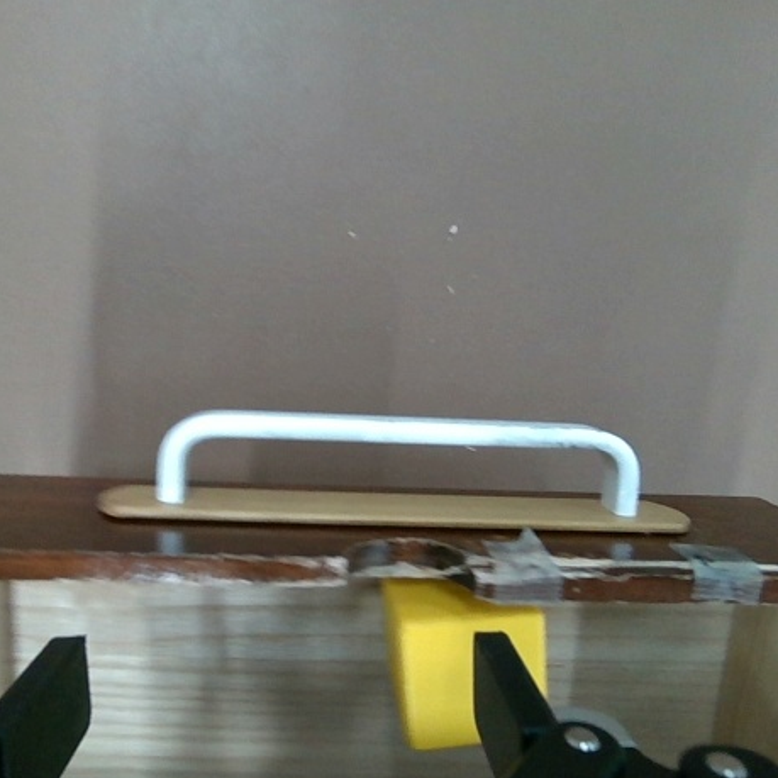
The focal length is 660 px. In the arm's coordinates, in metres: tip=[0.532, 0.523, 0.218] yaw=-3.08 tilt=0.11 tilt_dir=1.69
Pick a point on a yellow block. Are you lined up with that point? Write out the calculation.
Yellow block: at (434, 619)
Where the gripper would land: (285, 590)
Offset right in the picture ≈ 0.048 m
Offset up in the picture ≈ -0.022 m
Picture right, in the arm's axes = (cos(yaw), sin(yaw)) = (cos(-3.08), sin(-3.08)) = (-0.998, -0.062)
Picture up, in the arm's axes = (-sin(yaw), cos(yaw)) = (0.062, -0.998)
Move = offset right * picture right + offset up * picture up = 0.048 * (-0.998, -0.062) + (-0.022) * (0.062, -0.998) = (-0.049, 0.019) m
Target = tip + move = (0.532, 0.523) + (-0.049, 0.019) = (0.483, 0.542) m
Length of the move = sqrt((-0.049)^2 + 0.019^2) = 0.053 m
Lined up (within 0.02 m)? 0.053 >= 0.02, so no
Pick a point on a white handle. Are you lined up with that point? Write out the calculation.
White handle: at (202, 427)
Where the gripper would land: (285, 590)
Offset right in the picture ≈ -0.029 m
Offset up in the picture ≈ 0.039 m
Picture right, in the arm's axes = (cos(yaw), sin(yaw)) = (cos(-3.08), sin(-3.08)) = (-0.998, -0.062)
Picture up, in the arm's axes = (-sin(yaw), cos(yaw)) = (0.062, -0.998)
Move = offset right * picture right + offset up * picture up = -0.029 * (-0.998, -0.062) + 0.039 * (0.062, -0.998) = (0.031, -0.037) m
Target = tip + move = (0.532, 0.523) + (0.031, -0.037) = (0.563, 0.486) m
Length of the move = sqrt(0.031^2 + (-0.037)^2) = 0.048 m
Lined up (within 0.02 m)? 0.048 >= 0.02, so no
